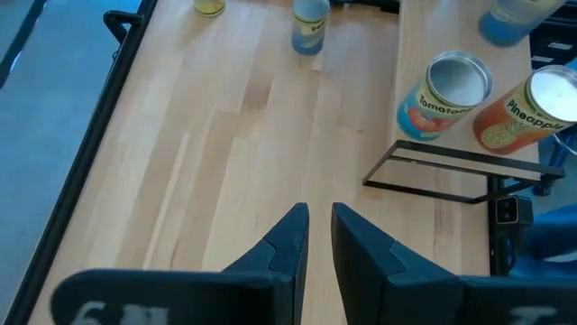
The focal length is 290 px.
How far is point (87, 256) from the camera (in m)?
0.475
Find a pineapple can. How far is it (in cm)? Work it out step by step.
Position in the image: (533, 114)
Edges: (517, 86), (541, 138)
Span in pixels = sqrt((541 - 517)^2 + (138 - 86)^2) = 57 px
True span: about 6.5 cm
Distance from the camera = focal length * true span / span in pixels = 290 * 6.5 / 57 = 33.1 cm
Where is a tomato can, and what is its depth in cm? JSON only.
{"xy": [447, 95], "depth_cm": 30.4}
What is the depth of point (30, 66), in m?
1.528
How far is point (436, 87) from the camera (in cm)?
30.7
